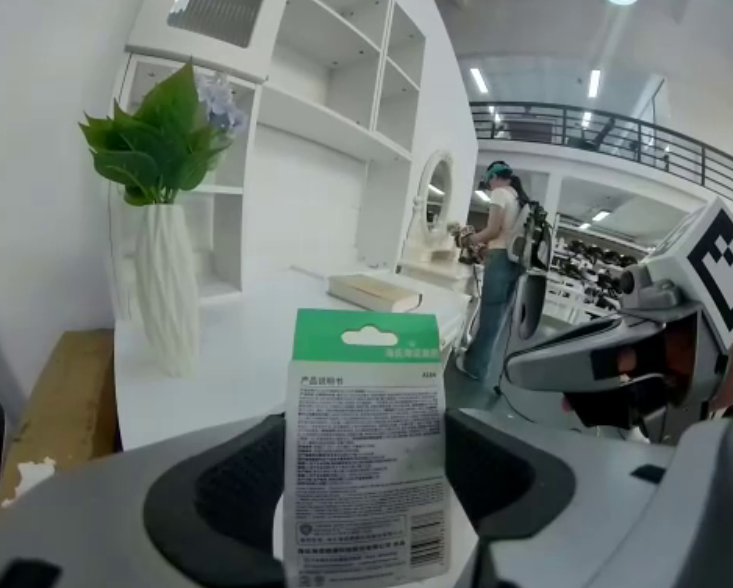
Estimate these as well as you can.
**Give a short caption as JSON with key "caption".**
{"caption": "A gripper holds a green and white package near a white desk with shelves and a vase of leaves"}

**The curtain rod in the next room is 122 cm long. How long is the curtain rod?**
The curtain rod is 122 cm long.

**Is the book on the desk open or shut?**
The book is shut.

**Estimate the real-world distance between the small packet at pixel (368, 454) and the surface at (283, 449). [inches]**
About 1.2 inches.

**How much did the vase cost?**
Can't tell from the photo.

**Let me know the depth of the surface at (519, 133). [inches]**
About 130.7 inches.

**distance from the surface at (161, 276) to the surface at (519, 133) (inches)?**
About 200.8 inches.

